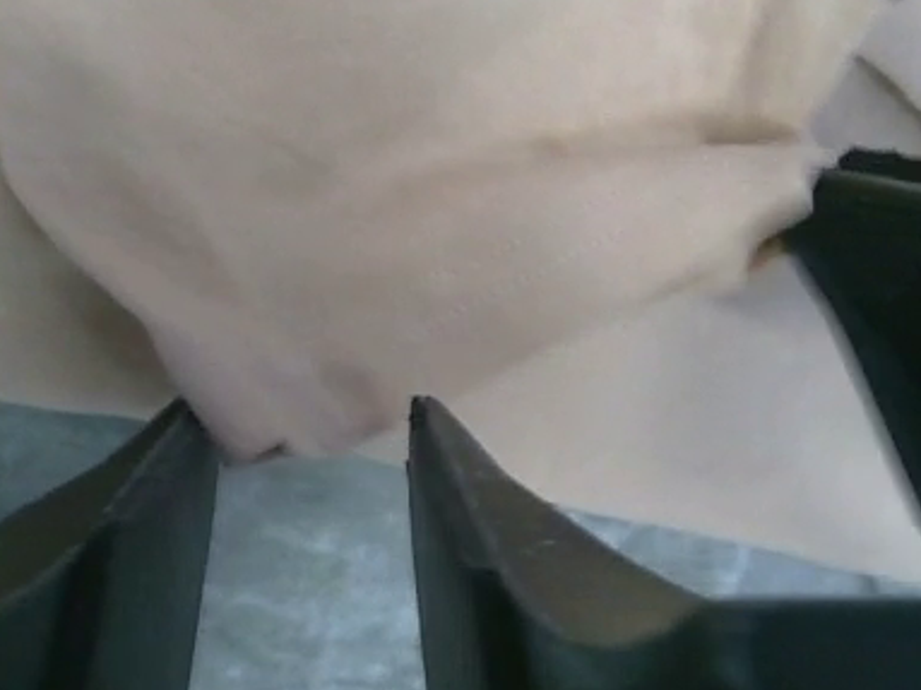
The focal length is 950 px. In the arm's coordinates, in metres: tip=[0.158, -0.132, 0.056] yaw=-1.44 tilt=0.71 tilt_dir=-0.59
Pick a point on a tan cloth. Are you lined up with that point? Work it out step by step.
Tan cloth: at (405, 49)
Where the gripper would land if lowered vertically: (221, 330)
Gap right in the picture ≈ 0.043 m
Gap up in the picture ≈ 0.051 m
Picture right, in the arm's axes = (cos(yaw), sin(yaw)) = (cos(-1.44), sin(-1.44)) = (0.130, -0.991)
Picture up, in the arm's axes = (-sin(yaw), cos(yaw)) = (0.991, 0.130)
Move = gap right × picture right + gap up × picture up = 0.043 × (0.130, -0.991) + 0.051 × (0.991, 0.130) = (0.056, -0.036) m
Target = tip + move = (0.158, -0.132) + (0.056, -0.036) = (0.214, -0.168) m
Distance to move = √(0.056² + (-0.036)²) = 0.067 m
Lined up (within 0.02 m)? 0.067 ≥ 0.02, so no
